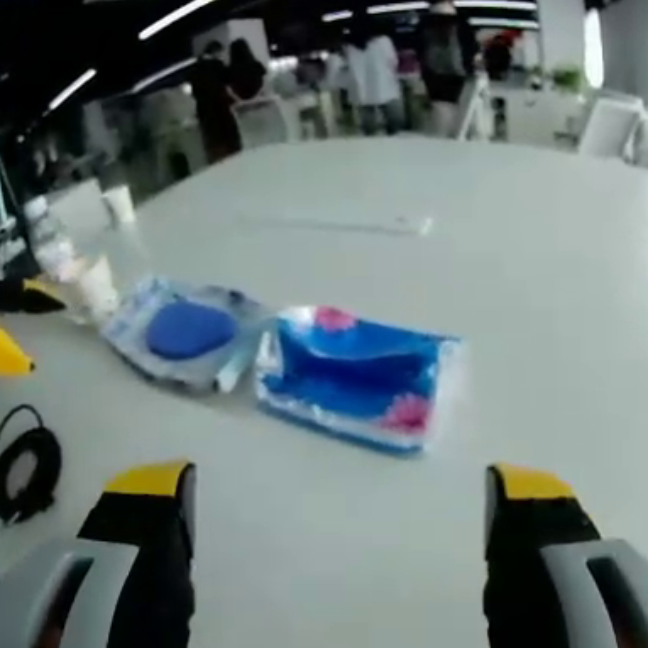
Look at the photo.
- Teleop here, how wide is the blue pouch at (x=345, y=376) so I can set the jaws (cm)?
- Roughly 13.2 centimeters.
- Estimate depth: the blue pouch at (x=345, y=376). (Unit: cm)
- Roughly 25.3 centimeters.
